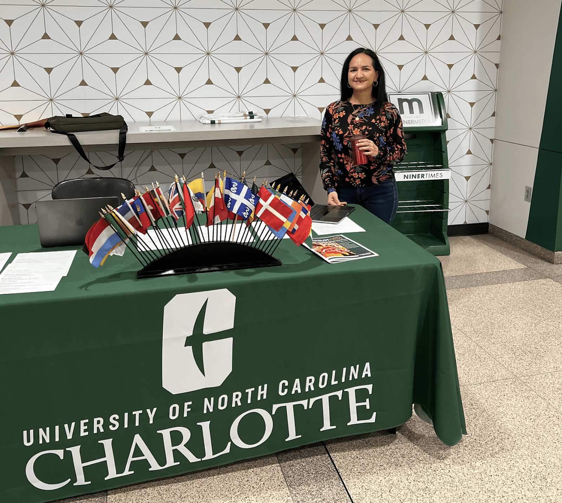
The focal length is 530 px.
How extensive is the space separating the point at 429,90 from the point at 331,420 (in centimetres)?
340

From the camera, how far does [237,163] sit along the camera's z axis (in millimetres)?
4363

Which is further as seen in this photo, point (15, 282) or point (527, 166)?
point (527, 166)

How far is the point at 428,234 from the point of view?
15.5 ft

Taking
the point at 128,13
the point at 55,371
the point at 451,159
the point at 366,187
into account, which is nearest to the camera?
the point at 55,371

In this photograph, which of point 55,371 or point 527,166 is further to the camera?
point 527,166

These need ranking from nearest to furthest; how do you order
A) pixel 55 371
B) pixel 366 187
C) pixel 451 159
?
pixel 55 371
pixel 366 187
pixel 451 159

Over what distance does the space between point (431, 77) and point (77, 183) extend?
310 centimetres

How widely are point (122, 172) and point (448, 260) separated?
274 centimetres

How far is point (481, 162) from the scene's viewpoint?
15.9 feet

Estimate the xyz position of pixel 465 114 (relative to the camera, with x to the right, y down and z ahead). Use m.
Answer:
(1.64, -1.22, 4.68)

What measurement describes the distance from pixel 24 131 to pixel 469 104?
142 inches

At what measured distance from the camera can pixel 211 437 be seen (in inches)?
74.8

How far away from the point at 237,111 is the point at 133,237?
2599 millimetres

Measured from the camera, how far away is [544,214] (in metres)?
4.22

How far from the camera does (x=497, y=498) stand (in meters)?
1.86

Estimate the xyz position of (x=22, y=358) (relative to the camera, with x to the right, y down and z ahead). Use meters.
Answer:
(-0.80, 0.33, 1.63)

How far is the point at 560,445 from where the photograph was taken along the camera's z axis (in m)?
2.13

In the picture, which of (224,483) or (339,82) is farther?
(339,82)

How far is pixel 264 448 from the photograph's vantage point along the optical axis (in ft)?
6.49

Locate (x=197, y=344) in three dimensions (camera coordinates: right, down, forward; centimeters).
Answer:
(-28, 31, 177)

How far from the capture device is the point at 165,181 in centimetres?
431

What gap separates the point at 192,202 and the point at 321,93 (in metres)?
2.87
